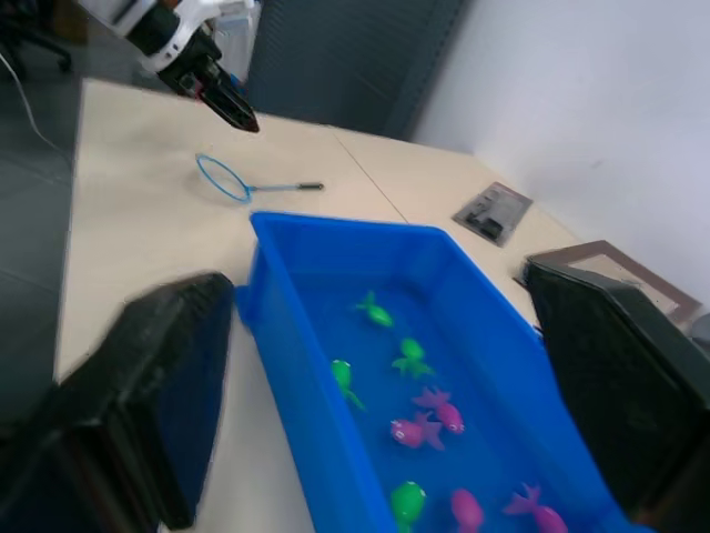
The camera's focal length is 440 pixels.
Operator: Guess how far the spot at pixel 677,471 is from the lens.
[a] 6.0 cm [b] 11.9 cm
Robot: a
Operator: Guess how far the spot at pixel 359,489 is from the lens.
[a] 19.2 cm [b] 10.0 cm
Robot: a
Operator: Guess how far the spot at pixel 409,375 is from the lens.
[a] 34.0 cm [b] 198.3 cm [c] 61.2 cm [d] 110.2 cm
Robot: a
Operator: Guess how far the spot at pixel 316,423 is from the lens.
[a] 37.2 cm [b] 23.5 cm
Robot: b
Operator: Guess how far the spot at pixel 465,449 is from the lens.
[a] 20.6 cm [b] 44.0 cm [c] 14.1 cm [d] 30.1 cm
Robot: d
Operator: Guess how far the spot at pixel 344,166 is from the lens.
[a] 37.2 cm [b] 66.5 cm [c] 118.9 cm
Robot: b
